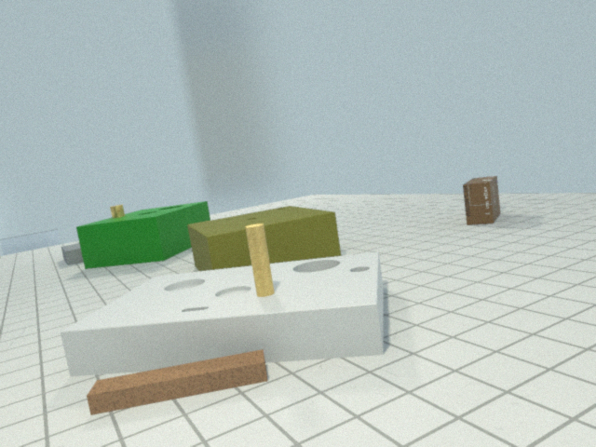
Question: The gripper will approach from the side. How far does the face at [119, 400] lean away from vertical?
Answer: 0°

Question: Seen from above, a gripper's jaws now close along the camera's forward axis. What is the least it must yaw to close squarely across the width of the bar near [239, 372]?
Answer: 6°

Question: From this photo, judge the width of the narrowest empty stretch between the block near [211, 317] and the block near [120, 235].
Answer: 25.7 cm

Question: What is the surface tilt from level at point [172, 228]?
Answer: 90°

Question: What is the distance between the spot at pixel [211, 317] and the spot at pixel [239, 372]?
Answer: 4.4 cm

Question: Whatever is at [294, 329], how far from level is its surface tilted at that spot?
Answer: 90°

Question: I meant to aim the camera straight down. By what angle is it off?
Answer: 82°

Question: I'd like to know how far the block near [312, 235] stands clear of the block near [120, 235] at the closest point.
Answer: 9.5 cm

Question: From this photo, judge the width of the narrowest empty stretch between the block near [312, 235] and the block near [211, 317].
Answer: 4.3 cm

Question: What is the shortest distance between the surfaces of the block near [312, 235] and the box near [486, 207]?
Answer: 19.2 cm

